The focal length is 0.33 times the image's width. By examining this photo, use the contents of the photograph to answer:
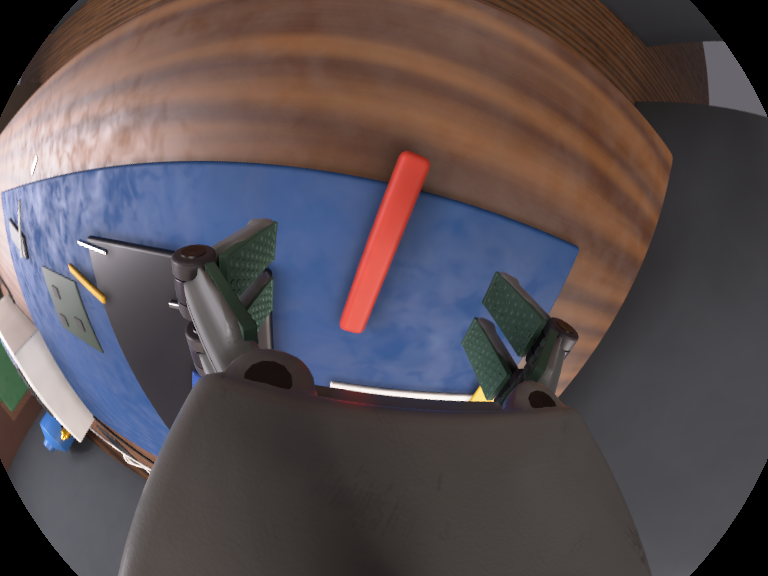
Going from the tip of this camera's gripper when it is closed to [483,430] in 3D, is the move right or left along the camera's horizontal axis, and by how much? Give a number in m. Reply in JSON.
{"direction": "right", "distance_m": 0.018}

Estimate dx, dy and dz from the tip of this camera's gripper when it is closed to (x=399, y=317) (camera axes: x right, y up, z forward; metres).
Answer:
(0.015, -0.024, 0.089)

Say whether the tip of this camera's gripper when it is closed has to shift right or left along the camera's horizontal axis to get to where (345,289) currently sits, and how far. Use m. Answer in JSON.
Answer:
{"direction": "left", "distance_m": 0.030}

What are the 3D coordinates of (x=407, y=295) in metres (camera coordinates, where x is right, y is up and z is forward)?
(0.019, -0.006, 0.208)

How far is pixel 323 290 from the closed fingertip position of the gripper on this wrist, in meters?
0.088

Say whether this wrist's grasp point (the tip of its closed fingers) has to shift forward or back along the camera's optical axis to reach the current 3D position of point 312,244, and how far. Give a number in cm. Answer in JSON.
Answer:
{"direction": "forward", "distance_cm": 5.5}

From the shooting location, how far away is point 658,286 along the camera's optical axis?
606 mm

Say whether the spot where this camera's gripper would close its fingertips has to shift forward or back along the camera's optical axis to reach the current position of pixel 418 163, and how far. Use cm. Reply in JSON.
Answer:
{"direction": "forward", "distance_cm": 1.9}

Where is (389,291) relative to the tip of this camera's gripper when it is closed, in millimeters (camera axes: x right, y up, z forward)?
(6, -2, 77)

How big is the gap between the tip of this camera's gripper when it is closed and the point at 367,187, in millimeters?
81

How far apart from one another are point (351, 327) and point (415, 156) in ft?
0.459

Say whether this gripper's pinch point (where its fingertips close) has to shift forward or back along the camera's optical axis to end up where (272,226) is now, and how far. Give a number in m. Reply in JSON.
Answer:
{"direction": "back", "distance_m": 0.025}

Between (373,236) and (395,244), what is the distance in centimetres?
1.6

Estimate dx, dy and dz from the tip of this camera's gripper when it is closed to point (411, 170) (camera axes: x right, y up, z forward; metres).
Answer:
(0.019, 0.077, 0.021)

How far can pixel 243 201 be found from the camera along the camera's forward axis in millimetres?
164

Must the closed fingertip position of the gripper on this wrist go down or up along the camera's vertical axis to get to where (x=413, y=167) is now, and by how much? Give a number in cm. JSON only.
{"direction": "up", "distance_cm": 7.9}

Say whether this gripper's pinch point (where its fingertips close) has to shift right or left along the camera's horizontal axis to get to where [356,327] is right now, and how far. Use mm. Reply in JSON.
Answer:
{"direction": "left", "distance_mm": 21}

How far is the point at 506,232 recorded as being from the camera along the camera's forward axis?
184mm

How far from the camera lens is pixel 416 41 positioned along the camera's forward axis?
0.119 m
